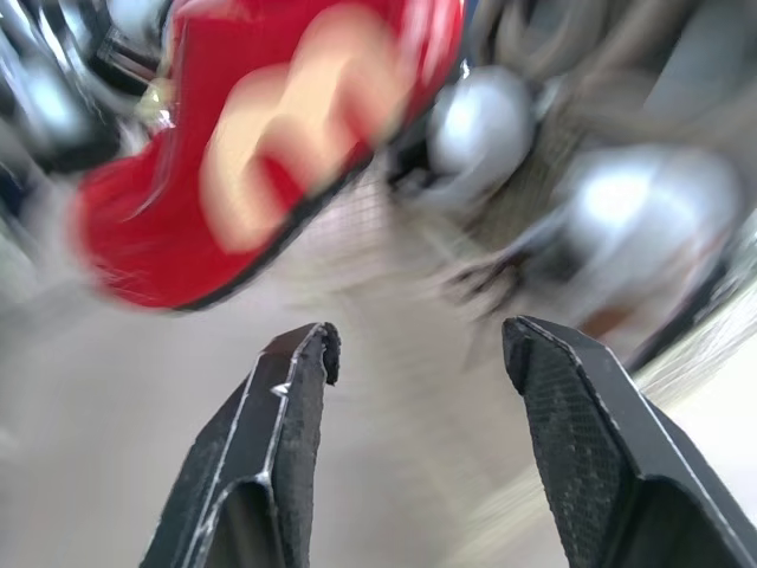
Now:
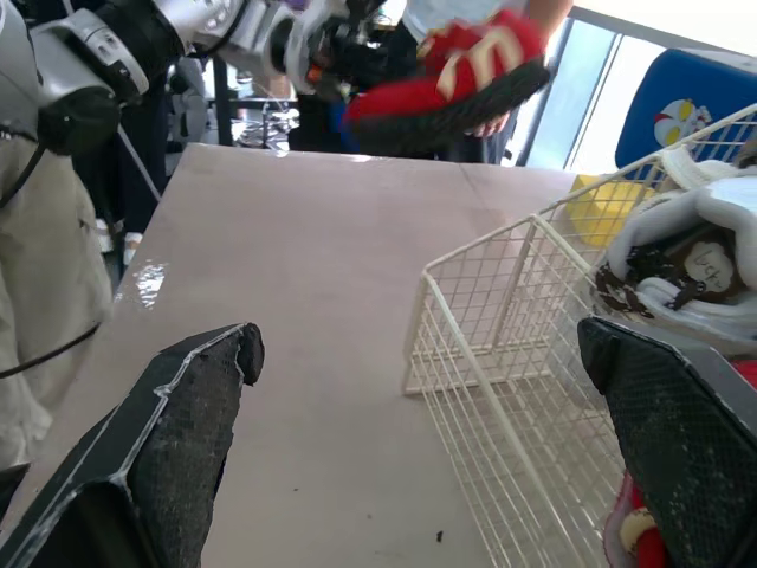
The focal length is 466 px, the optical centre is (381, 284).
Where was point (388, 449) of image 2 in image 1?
hidden
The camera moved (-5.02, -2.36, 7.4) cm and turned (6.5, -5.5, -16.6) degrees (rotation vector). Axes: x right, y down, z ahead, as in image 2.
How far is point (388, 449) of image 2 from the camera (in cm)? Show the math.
In image 1: hidden, so can't triangulate
Estimated depth ≈ 29.9 cm
